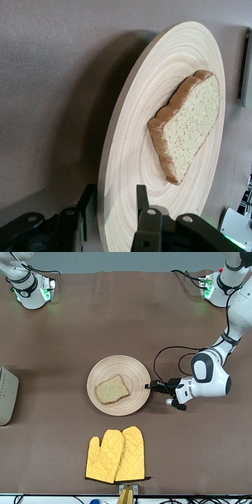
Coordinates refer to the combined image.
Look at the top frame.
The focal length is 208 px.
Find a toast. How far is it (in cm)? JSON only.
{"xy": [191, 124], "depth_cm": 26.5}
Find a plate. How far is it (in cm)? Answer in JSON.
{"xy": [138, 129], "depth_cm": 20.6}
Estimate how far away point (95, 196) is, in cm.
15.4
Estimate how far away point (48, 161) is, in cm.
15.4
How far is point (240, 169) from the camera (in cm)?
97.1
